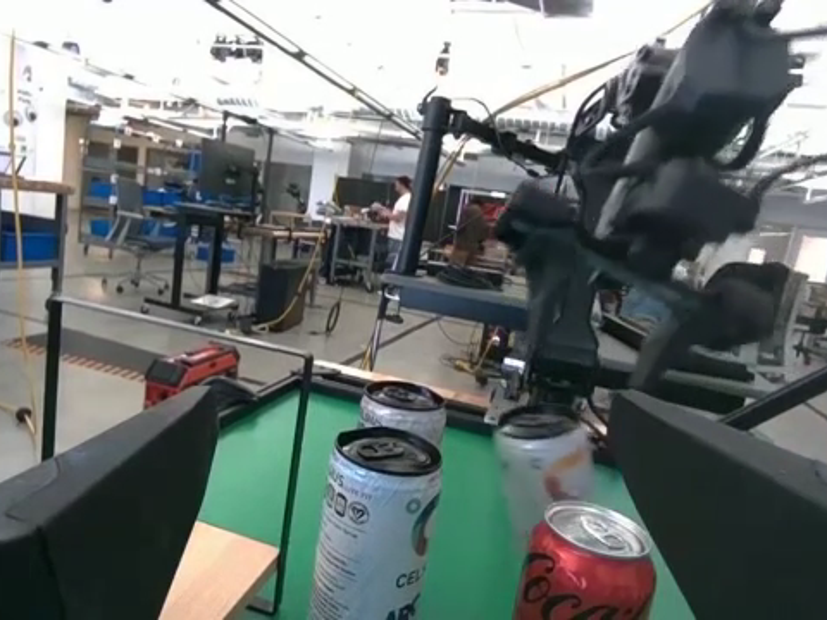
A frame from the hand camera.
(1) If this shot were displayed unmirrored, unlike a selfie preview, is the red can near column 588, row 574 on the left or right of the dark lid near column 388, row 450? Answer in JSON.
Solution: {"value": "right"}
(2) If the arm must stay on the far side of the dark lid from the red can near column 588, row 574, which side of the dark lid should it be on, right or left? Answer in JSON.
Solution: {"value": "left"}
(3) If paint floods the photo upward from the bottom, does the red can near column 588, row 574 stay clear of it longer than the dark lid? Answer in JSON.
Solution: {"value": "no"}
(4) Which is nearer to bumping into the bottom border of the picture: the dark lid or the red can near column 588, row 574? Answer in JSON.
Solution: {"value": "the red can"}
